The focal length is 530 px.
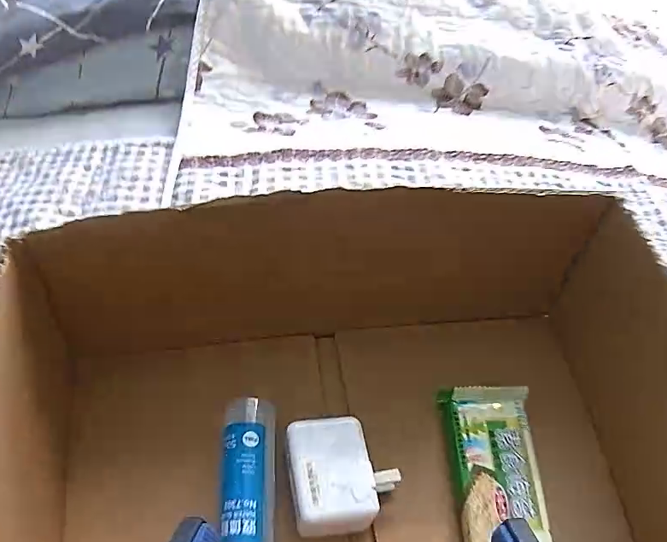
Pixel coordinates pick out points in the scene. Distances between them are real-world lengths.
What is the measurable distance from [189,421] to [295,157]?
0.259 metres

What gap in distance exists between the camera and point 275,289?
28.3cm

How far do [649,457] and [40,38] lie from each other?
0.660m

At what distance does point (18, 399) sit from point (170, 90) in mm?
404

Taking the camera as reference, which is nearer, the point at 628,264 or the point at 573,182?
the point at 628,264

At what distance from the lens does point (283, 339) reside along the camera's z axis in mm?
311

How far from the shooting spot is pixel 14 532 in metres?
0.171

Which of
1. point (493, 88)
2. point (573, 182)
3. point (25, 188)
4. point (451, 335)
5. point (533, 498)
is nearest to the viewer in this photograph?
point (533, 498)

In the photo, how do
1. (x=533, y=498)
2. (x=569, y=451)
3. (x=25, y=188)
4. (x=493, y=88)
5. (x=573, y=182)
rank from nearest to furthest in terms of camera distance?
(x=533, y=498) < (x=569, y=451) < (x=25, y=188) < (x=573, y=182) < (x=493, y=88)

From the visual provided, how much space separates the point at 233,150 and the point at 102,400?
0.848ft

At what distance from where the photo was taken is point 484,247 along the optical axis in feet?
0.936

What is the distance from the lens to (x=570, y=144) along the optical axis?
1.701 ft

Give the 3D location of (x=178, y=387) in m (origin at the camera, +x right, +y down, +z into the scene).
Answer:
(-0.089, 0.064, 0.285)

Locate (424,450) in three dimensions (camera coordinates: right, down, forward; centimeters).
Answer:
(5.0, 9.6, 26.9)

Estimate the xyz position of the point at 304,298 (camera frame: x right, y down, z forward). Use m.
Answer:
(-0.016, 0.015, 0.292)

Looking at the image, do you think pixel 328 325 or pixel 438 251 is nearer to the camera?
pixel 438 251

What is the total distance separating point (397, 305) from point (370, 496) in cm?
12.0

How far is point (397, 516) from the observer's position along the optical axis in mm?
243

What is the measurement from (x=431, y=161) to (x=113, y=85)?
0.345 metres

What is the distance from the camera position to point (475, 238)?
280mm

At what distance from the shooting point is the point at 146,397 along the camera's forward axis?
280 millimetres

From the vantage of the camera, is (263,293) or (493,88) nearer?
(263,293)

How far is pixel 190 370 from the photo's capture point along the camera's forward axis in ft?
0.962
